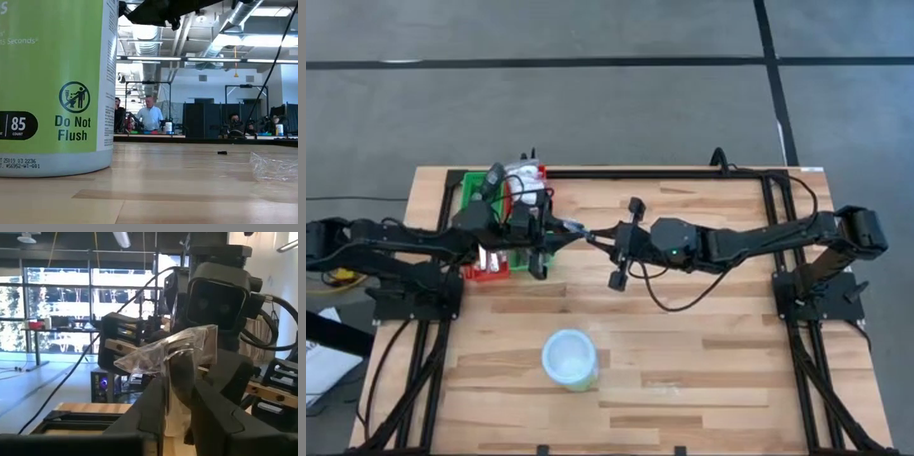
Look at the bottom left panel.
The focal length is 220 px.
Estimate the distance between the camera and point <7, 360>. [feet]
14.8 ft

Let me check the distance from point <203, 433> to point <277, 423>. [feet]
0.5 ft

Camera distance of point <277, 423>, in feet?
0.6 ft

What distance is point <177, 359> from the camera at, in feet?
0.3 ft

Kindly provide the distance between point <7, 360> and point <228, 233>. [feet]
15.9 ft

Point <66, 312> is how far from the camera, in feet?
14.5 ft

Could you work out the distance between point <42, 357> and point <177, 359>, in feet?
16.3 ft

